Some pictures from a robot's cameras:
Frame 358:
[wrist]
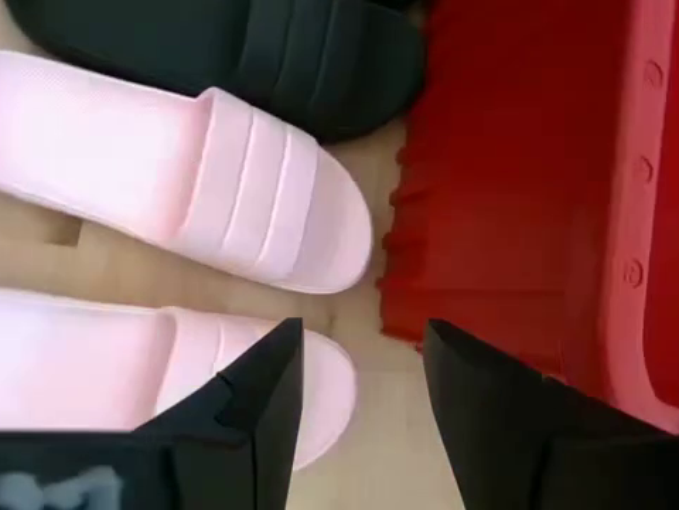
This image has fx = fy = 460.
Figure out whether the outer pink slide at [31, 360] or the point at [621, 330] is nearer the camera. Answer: The point at [621, 330].
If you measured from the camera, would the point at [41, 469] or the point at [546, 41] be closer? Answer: Going with the point at [41, 469].
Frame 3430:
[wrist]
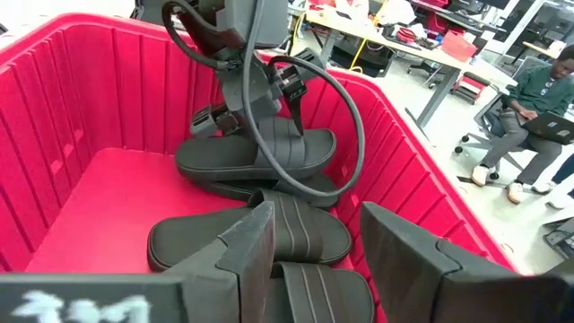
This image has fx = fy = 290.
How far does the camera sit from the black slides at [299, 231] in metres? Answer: About 0.368 meters.
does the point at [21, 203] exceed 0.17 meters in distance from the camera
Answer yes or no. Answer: yes
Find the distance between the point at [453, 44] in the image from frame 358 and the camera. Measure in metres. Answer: I'd say 0.293 meters.
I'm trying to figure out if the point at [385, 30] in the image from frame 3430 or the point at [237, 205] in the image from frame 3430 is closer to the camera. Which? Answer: Closer: the point at [237, 205] in the image from frame 3430
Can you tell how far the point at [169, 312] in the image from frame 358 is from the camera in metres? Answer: Its depth is about 0.262 meters.
